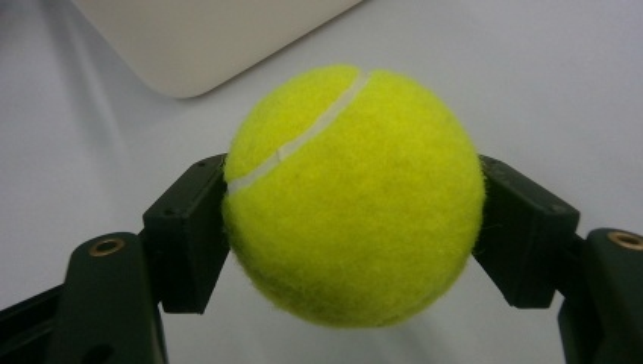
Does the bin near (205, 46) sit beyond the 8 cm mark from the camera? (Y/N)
Y
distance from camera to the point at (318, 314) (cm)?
approx. 7.6 cm
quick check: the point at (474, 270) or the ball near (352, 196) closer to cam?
the ball near (352, 196)
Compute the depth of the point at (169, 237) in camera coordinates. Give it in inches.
approx. 2.8 in
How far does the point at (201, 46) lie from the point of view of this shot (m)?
approx. 0.192 m
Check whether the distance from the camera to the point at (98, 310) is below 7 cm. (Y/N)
Y
